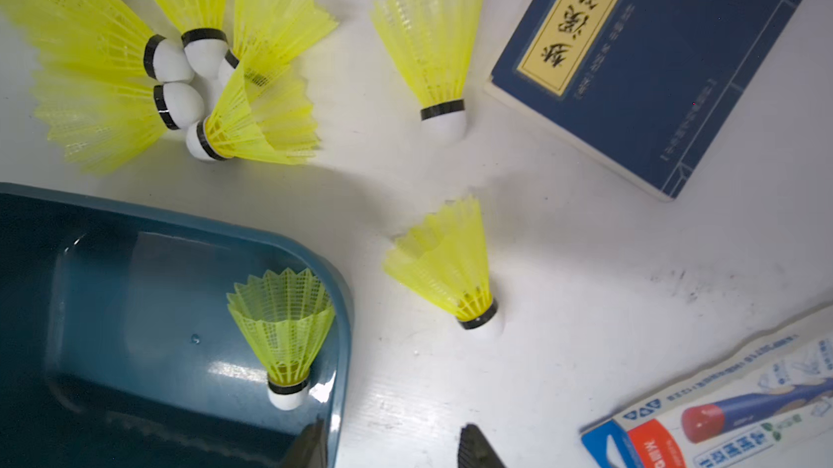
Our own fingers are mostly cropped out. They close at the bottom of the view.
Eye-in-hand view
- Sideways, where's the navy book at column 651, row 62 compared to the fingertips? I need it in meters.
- Right: 0.15 meters.
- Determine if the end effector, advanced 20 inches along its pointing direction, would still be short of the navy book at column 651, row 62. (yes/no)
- No.
